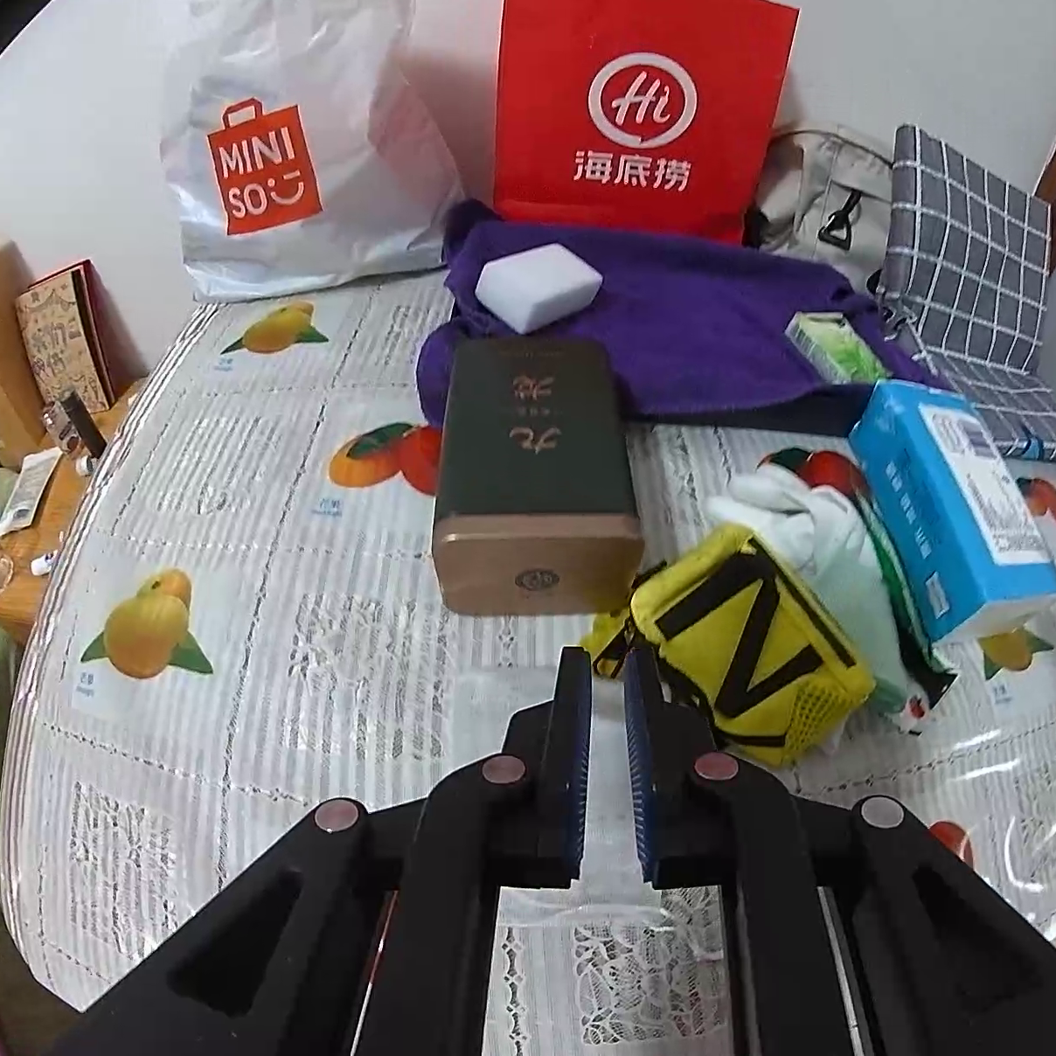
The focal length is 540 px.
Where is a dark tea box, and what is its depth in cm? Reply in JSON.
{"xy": [537, 529], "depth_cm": 19.2}
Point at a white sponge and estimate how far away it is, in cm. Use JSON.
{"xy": [532, 288], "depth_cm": 32.6}
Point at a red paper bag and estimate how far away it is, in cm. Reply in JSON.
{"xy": [639, 86], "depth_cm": 31.1}
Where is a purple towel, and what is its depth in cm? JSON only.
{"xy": [688, 320], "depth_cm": 39.1}
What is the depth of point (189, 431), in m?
0.270
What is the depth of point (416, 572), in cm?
24.3
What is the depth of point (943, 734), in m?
0.224
